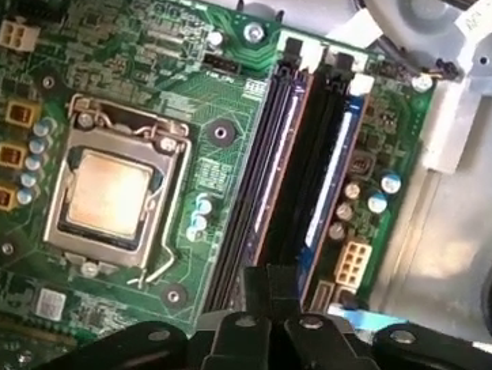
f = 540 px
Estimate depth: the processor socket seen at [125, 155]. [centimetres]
22.3 centimetres

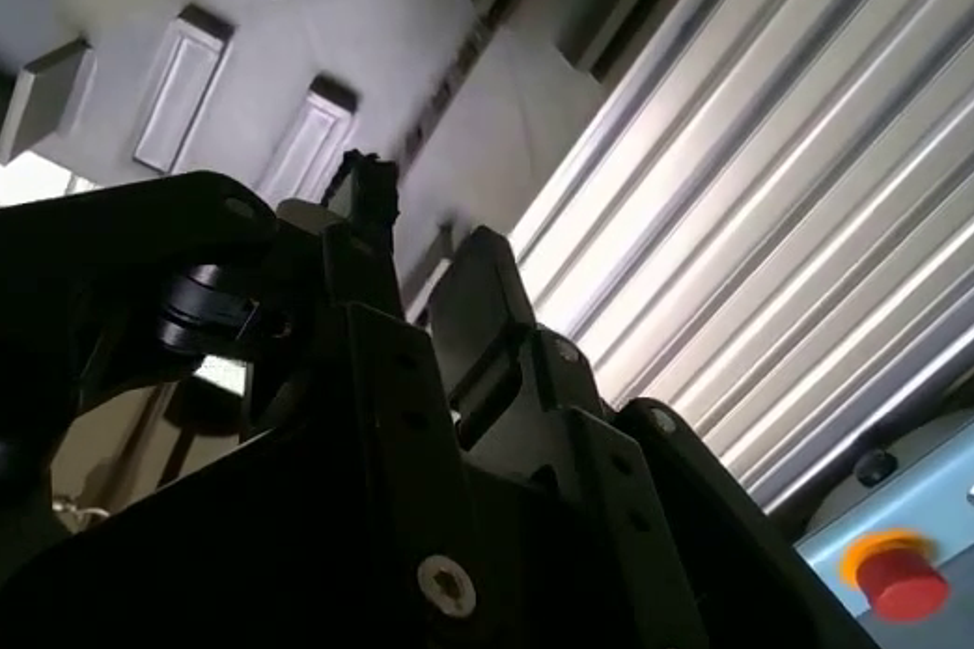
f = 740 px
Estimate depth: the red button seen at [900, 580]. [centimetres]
28.3 centimetres

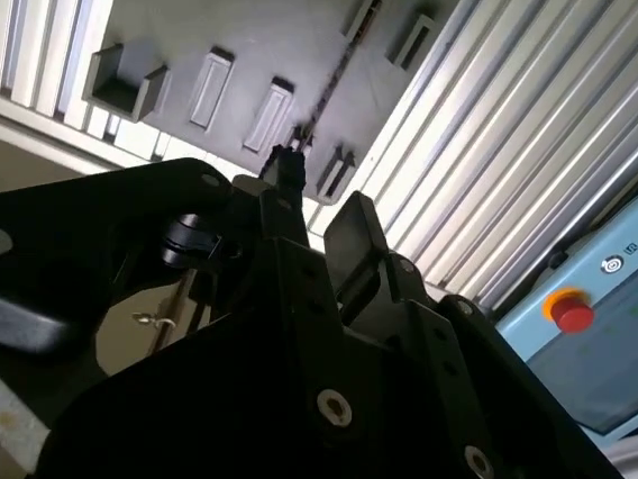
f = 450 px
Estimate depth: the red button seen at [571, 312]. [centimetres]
34.8 centimetres

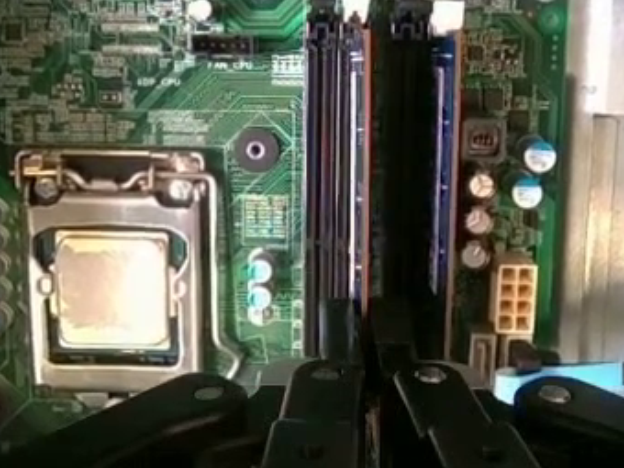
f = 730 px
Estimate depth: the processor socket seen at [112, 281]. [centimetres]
19.2 centimetres

